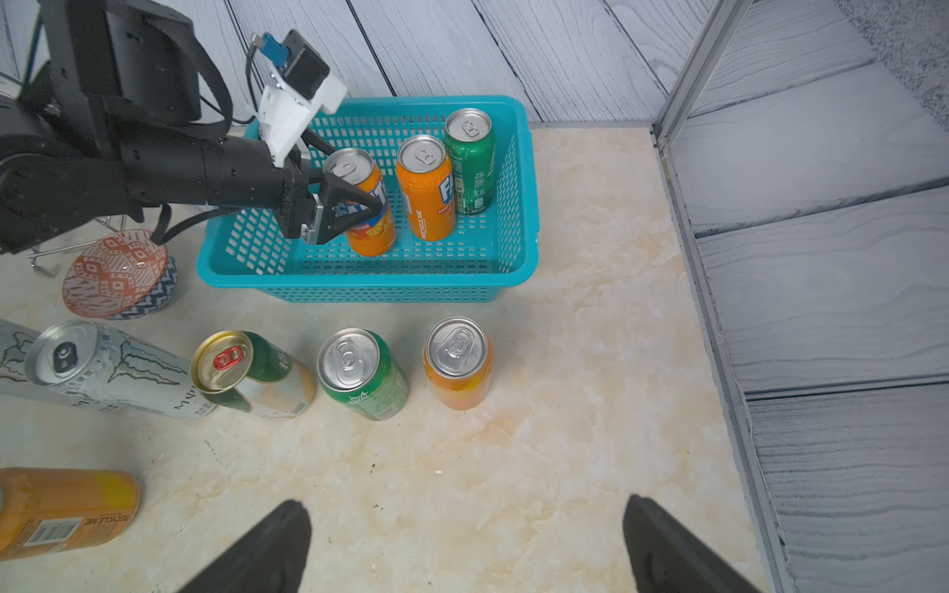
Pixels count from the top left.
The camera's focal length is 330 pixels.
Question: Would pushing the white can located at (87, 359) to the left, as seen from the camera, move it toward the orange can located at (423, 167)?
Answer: no

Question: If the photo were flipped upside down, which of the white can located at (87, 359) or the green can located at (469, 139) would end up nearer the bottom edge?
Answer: the green can

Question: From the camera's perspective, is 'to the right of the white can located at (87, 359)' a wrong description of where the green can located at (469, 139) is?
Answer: no

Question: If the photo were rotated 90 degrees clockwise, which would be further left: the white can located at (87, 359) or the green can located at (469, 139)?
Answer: the white can

